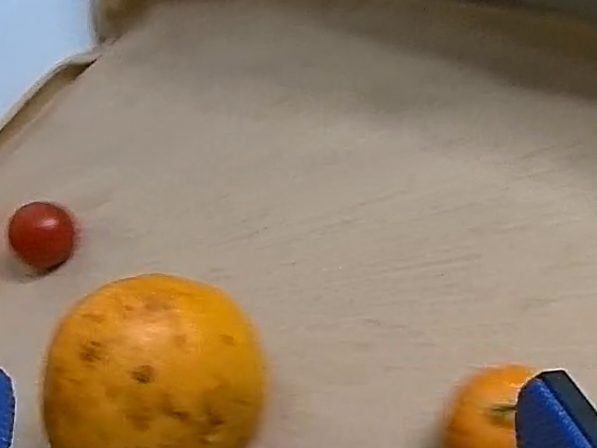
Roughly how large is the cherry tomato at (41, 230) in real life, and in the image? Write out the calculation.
Real size: about 3.2 cm
Edge pixels: (41, 202), (41, 271)
Apparent size = 271 - 202 = 69 px
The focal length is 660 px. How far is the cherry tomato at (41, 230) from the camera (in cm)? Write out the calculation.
Depth = focal length * real size / apparent size = 660 * 3.2 / 69 = 30.6 cm
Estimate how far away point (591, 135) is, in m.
0.229
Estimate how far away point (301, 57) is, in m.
0.321
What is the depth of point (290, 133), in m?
0.294
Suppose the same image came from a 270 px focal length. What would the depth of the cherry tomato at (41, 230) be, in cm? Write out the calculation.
Depth = focal length * real size / apparent size = 270 * 3.2 / 69 = 12.5 cm
